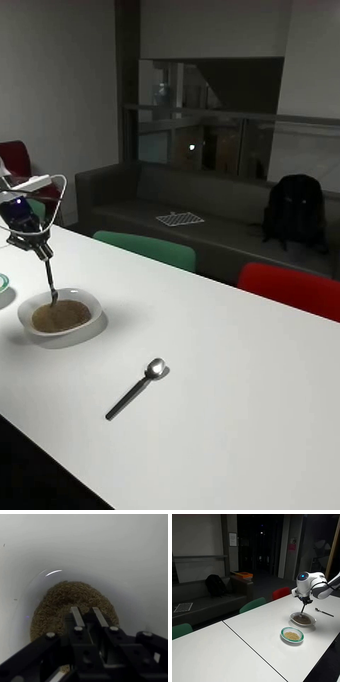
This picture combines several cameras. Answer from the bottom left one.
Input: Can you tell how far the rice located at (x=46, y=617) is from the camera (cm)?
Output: 34.0 cm
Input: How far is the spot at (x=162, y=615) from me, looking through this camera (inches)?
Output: 14.7 in
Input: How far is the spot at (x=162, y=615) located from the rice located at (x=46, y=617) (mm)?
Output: 205 mm
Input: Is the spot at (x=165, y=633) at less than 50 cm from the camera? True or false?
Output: True
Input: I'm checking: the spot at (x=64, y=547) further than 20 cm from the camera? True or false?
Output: True
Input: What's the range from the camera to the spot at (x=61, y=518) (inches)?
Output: 16.8 in
